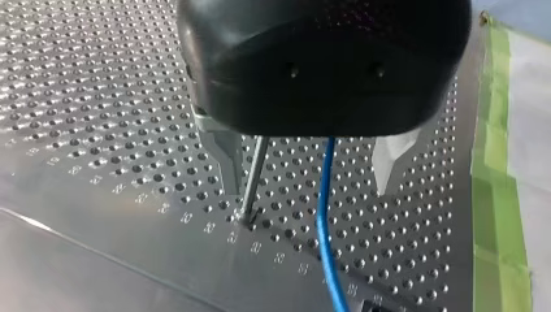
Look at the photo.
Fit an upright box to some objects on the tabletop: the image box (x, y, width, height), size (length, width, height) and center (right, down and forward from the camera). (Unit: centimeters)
metal rod: [242, 136, 27, 88], [1.1, 0.6, 8.8], [-1.6, 2.0, 29.2] cm

